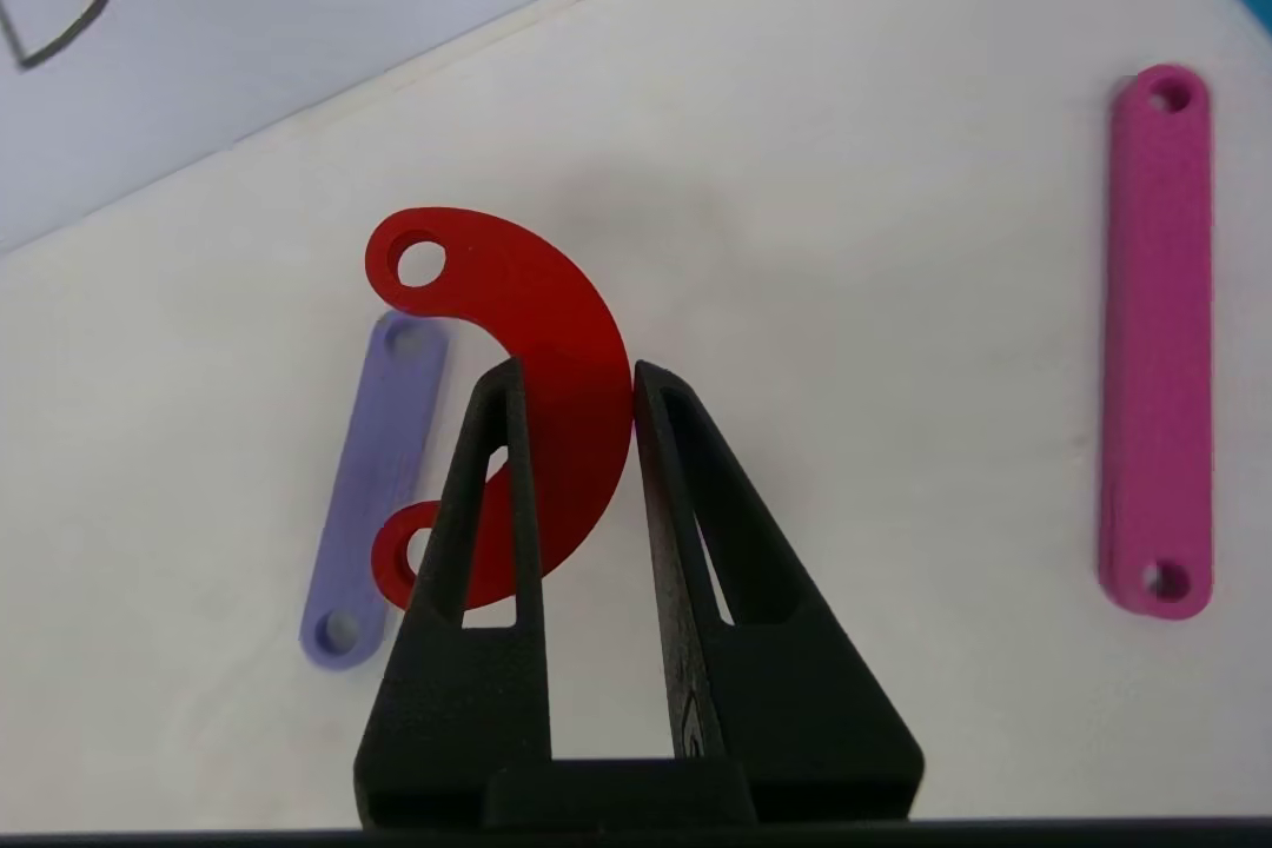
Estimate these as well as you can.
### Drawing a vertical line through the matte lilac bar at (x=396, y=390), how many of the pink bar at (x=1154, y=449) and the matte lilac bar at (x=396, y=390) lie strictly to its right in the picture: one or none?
one

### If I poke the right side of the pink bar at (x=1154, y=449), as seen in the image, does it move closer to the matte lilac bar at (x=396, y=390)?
yes

